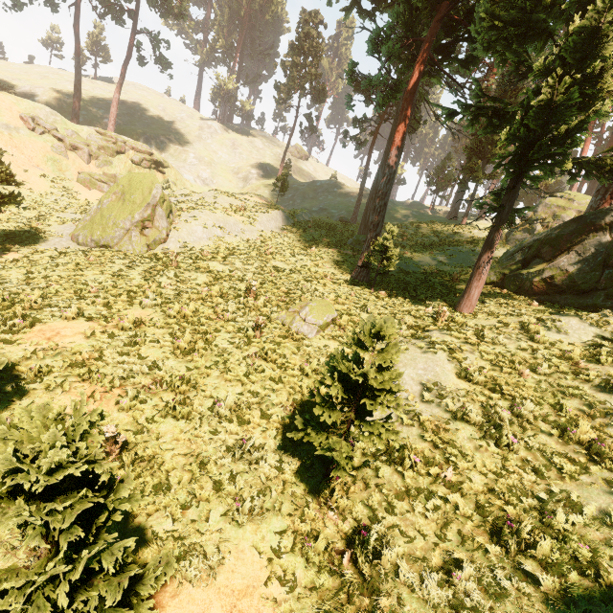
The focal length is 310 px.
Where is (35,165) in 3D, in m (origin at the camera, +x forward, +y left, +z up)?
(31.38, 27.70, 14.46)

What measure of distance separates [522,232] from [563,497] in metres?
25.4

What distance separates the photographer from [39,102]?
157 ft

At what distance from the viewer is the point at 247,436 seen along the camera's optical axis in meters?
6.69

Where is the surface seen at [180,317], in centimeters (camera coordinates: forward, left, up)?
(1088, 447, -39)

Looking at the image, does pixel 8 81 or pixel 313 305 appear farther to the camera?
pixel 8 81

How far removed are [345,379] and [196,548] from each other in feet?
11.6

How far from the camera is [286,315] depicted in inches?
452

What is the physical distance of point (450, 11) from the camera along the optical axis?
53.7 ft

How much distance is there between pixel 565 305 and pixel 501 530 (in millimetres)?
13815

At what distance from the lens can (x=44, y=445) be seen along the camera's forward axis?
2.11 metres

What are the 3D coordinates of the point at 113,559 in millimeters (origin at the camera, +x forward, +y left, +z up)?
(2281, 1436, -1886)

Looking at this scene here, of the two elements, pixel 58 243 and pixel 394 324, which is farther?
pixel 58 243

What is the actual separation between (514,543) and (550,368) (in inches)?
237

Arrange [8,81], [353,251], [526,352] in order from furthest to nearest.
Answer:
[8,81], [353,251], [526,352]

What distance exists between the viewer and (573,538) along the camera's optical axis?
4770 mm

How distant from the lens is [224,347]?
372 inches

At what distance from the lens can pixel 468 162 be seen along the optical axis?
3216 cm

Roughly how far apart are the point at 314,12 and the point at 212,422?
192ft

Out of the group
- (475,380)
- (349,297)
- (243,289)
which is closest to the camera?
(475,380)

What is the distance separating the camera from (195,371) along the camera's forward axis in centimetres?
834

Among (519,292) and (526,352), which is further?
(519,292)

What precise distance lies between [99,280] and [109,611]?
13.6 metres
